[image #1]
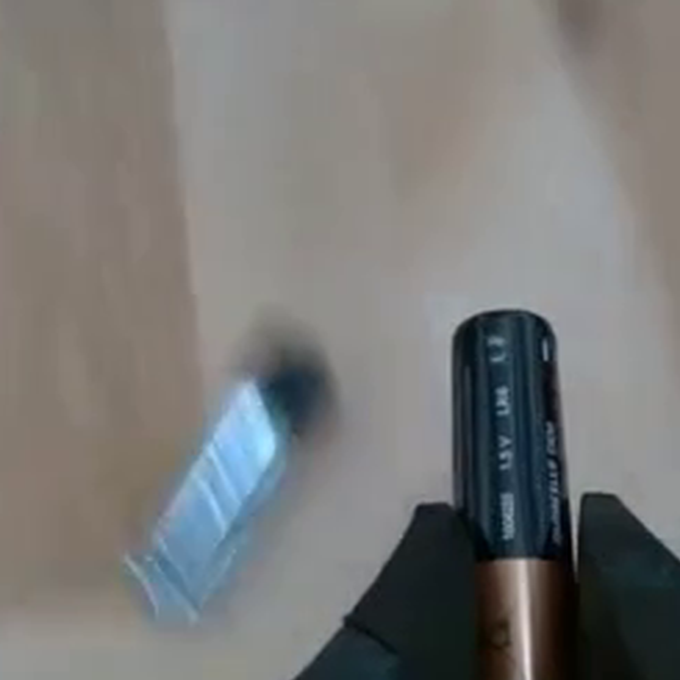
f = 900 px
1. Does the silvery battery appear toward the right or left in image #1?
left
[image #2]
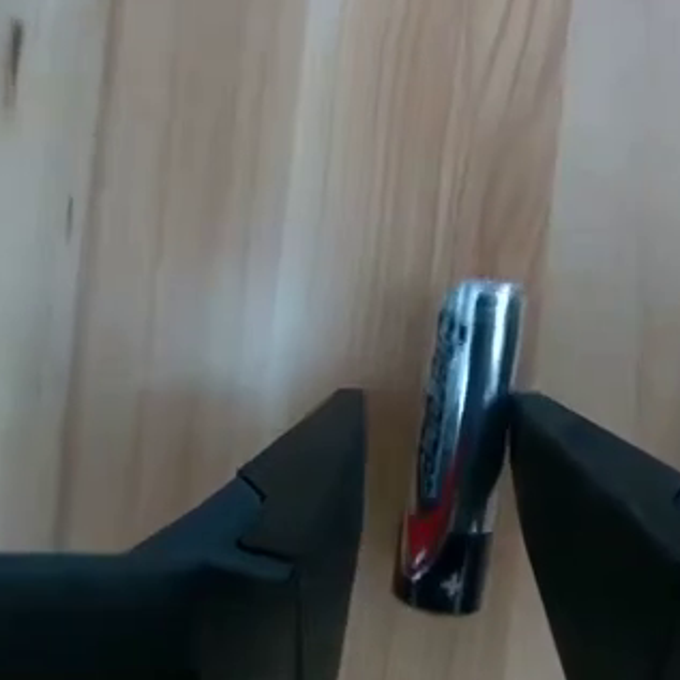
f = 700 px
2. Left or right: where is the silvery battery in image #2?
right
